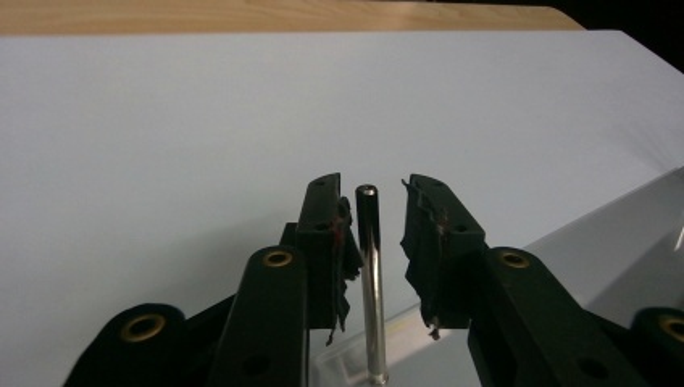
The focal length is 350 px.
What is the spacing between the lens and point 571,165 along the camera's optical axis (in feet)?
0.790

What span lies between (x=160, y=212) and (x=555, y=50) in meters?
0.400

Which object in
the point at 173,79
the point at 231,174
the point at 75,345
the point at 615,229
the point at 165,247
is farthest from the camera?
the point at 615,229

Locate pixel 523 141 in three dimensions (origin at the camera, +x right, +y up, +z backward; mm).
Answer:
(126, 37, -242)

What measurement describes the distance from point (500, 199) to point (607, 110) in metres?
0.198

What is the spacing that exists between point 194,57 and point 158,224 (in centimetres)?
11.3

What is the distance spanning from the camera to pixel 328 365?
11.8 cm

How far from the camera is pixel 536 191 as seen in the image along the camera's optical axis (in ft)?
0.700

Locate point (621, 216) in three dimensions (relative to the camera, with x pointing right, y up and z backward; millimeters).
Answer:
(178, -15, -221)

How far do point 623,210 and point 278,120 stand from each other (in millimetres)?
226

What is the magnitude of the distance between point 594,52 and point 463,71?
0.230 metres

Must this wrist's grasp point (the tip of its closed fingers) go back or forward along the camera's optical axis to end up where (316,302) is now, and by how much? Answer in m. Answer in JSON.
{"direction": "back", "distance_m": 0.034}

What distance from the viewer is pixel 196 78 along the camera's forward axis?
19.2 centimetres

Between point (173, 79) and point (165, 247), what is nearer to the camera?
point (165, 247)

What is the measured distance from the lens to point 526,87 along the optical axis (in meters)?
0.291

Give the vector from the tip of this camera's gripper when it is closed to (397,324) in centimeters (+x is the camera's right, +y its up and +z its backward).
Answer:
(1.2, -5.0, -2.7)

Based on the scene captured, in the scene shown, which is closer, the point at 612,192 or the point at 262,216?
the point at 262,216

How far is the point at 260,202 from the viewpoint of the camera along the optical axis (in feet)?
0.512

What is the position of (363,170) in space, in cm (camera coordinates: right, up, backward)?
(1.1, 1.2, -18.5)

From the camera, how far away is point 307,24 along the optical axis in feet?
0.961

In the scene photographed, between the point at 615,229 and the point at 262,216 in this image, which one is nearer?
the point at 262,216

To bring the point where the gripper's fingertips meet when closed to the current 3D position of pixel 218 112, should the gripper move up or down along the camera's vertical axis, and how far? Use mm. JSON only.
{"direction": "up", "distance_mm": 44}

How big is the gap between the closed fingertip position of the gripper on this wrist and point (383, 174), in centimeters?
7.7

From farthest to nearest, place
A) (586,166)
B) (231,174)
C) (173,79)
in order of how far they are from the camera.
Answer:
1. (586,166)
2. (173,79)
3. (231,174)

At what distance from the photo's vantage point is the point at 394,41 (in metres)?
0.276

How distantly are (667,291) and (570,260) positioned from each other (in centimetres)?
6.0

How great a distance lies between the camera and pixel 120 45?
0.191m
